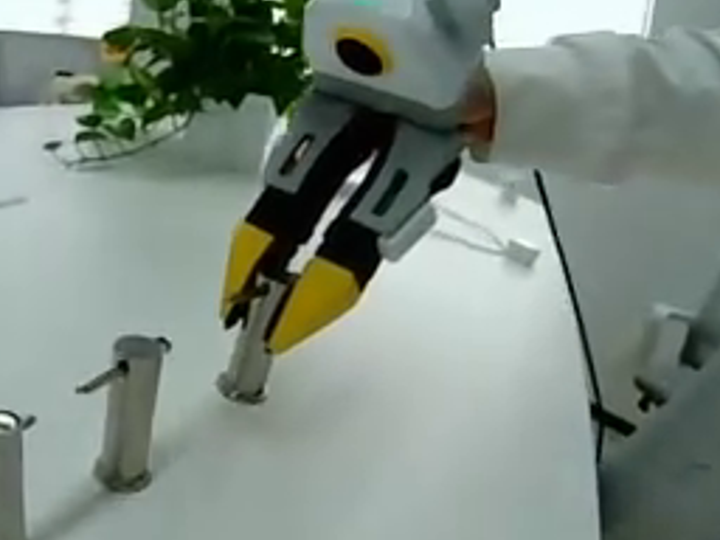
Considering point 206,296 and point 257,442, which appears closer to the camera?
point 257,442

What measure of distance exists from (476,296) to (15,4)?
3766mm

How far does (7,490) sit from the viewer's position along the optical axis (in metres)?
0.150

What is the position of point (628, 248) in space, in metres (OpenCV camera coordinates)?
(1.129, -0.130, 2.307)

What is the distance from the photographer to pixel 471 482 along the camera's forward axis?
314 mm

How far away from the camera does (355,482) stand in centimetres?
28.0

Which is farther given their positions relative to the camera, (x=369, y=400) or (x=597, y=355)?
(x=597, y=355)

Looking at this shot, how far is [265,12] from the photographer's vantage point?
875 mm

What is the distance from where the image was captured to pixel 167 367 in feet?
1.062

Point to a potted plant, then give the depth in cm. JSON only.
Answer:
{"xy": [192, 49], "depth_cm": 81.4}

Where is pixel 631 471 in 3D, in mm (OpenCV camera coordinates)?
(191, 121, 358)

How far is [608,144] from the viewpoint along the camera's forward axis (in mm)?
318

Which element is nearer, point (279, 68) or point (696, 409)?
point (696, 409)

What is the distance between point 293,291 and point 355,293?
27mm

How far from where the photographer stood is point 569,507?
1.055 ft

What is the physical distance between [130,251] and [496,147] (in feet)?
1.030

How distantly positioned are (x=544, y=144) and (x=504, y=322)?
0.312 m

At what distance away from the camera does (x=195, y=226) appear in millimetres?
590
